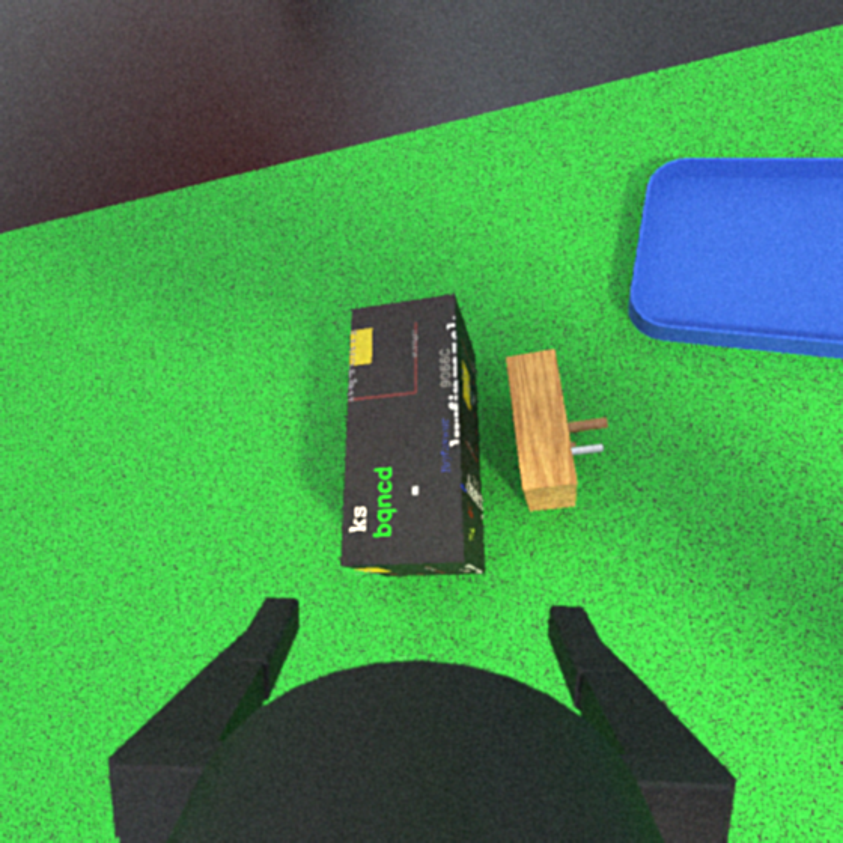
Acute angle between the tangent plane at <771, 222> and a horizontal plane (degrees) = 0
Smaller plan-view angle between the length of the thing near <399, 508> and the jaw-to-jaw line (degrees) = 88
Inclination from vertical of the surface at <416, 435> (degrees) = 90
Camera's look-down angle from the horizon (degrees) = 65
